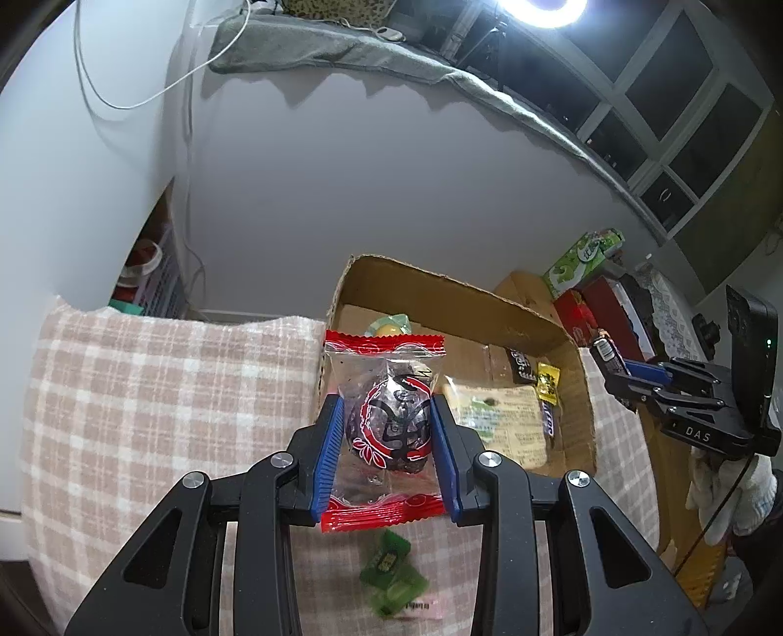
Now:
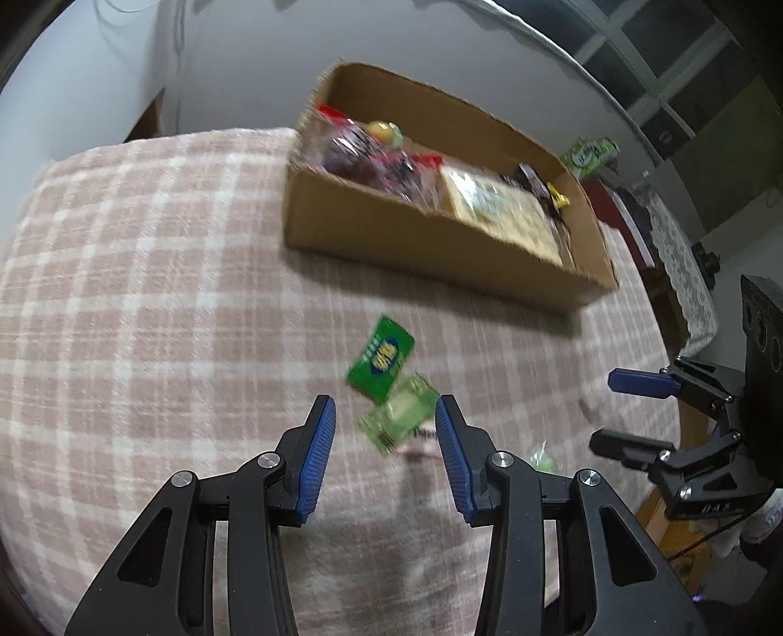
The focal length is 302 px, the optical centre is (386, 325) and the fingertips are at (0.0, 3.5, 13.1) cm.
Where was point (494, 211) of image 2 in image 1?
[489, 432]
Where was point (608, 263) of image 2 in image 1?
[591, 450]
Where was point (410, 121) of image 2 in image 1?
[418, 307]
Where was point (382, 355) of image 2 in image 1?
[385, 562]
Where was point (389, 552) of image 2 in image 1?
out of view
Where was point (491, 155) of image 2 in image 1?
[495, 332]
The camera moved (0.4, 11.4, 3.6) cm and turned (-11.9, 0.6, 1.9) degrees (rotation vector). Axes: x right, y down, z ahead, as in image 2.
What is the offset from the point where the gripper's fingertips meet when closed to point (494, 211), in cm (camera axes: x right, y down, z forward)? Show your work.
Same point in image 1: (489, 432)
Lens distortion: too large to triangulate
Depth by eye ≈ 19.3 cm
Right of the camera ≈ 7.6 cm
Down from the camera ≈ -8.1 cm
Offset = (right, down, depth) − fingertips = (7.6, -8.1, 19.3) − (0.0, 3.5, 13.1) = (7.6, -11.6, 6.2) cm
Would the fingertips close on that exact spot? no
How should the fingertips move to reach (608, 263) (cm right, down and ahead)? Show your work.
Same point in image 1: (591, 450)
Lens distortion: too large to triangulate
Depth by eye ≈ 20.3 cm
Right of the camera ≈ 19.0 cm
Down from the camera ≈ -5.3 cm
Offset = (right, down, depth) − fingertips = (19.0, -5.3, 20.3) − (0.0, 3.5, 13.1) = (19.0, -8.8, 7.2) cm
Would the fingertips close on that exact spot? no
